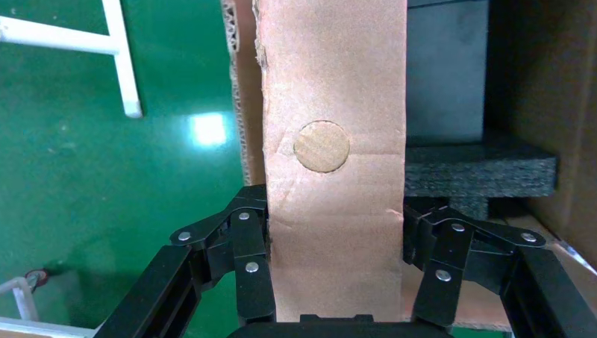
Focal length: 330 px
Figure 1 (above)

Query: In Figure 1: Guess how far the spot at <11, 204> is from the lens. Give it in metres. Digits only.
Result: 1.633
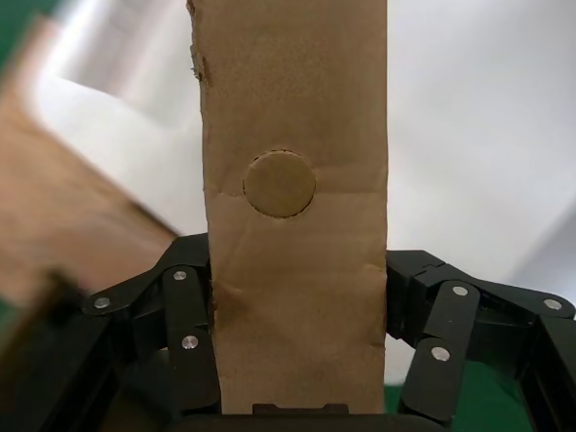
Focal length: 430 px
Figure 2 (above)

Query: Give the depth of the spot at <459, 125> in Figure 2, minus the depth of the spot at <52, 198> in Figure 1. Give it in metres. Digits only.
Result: -1.105
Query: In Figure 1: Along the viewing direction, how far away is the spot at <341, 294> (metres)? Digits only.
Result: 0.138
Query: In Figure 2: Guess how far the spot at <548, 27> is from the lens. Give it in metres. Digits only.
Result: 0.444
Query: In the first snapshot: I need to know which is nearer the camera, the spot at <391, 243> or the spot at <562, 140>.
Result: spot at <391, 243>
